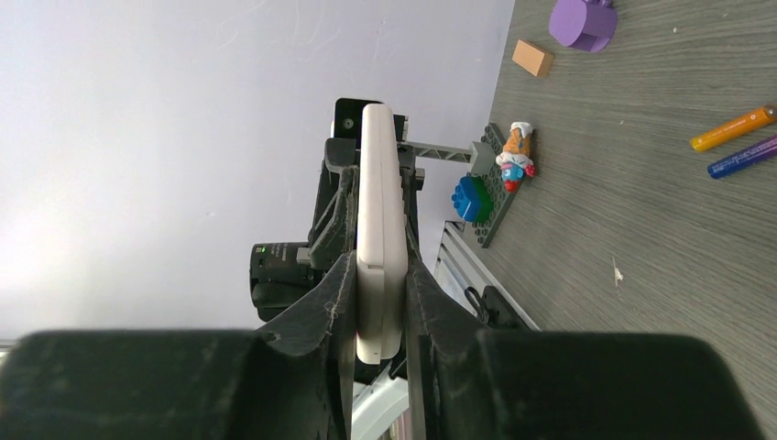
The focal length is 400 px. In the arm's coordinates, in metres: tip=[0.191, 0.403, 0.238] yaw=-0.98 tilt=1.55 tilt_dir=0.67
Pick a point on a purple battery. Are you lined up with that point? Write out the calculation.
Purple battery: at (749, 155)
Spot straight below the gripper: right of the image
Gap right in the image ≈ 0.017 m (measured parallel to the ground, though from here the point appears left of the landing spot)
Gap up in the image ≈ 0.087 m
Image right, in the arm's axes = (cos(yaw), sin(yaw)) = (cos(-0.98), sin(-0.98)) = (0.557, -0.830)
Image up, in the arm's axes = (-sin(yaw), cos(yaw)) = (0.830, 0.557)
Move = gap right × image right + gap up × image up = 0.017 × (0.557, -0.830) + 0.087 × (0.830, 0.557) = (0.082, 0.034) m
Goal = tip + move = (0.191, 0.403) + (0.082, 0.034) = (0.273, 0.437) m
Length of the move = √(0.082² + 0.034²) = 0.089 m
Lined up (within 0.02 m)? 0.089 ≥ 0.02, so no
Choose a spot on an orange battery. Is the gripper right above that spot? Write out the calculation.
Orange battery: at (718, 137)
Spot straight below the gripper: right of the image
Gap right in the image ≈ 0.011 m (measured parallel to the ground, though from here the point appears left of the landing spot)
Gap up in the image ≈ 0.110 m
Image right, in the arm's axes = (cos(yaw), sin(yaw)) = (cos(-0.98), sin(-0.98)) = (0.557, -0.830)
Image up, in the arm's axes = (-sin(yaw), cos(yaw)) = (0.830, 0.557)
Move = gap right × image right + gap up × image up = 0.011 × (0.557, -0.830) + 0.110 × (0.830, 0.557) = (0.097, 0.052) m
Goal = tip + move = (0.191, 0.403) + (0.097, 0.052) = (0.288, 0.455) m
Length of the move = √(0.097² + 0.052²) = 0.110 m
Lined up (within 0.02 m)? 0.110 ≥ 0.02, so no
